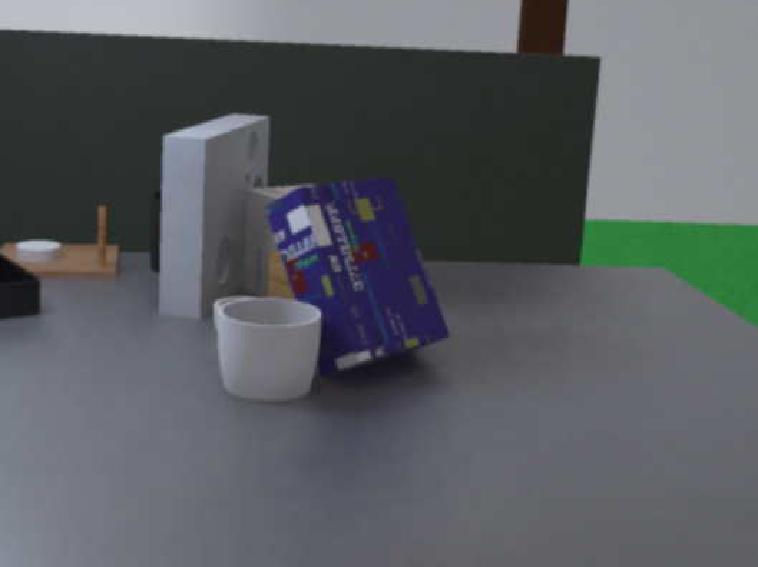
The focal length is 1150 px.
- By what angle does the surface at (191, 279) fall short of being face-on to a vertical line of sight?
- 90 deg
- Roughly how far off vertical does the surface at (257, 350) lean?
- 2 deg
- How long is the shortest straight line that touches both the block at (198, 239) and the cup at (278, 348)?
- 0.146 meters
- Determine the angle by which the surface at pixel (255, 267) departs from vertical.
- 0 deg
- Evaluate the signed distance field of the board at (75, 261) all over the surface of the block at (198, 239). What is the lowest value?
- 0.087 meters
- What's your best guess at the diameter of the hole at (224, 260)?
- 0.046 meters
